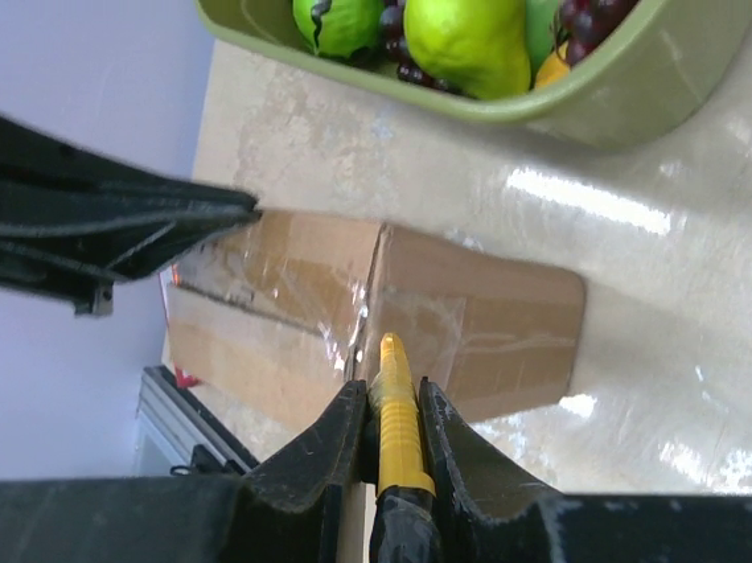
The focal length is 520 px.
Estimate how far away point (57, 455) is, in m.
0.796
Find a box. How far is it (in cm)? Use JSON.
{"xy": [284, 307], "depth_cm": 24.2}
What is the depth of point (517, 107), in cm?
22.0
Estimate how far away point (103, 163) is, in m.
0.229
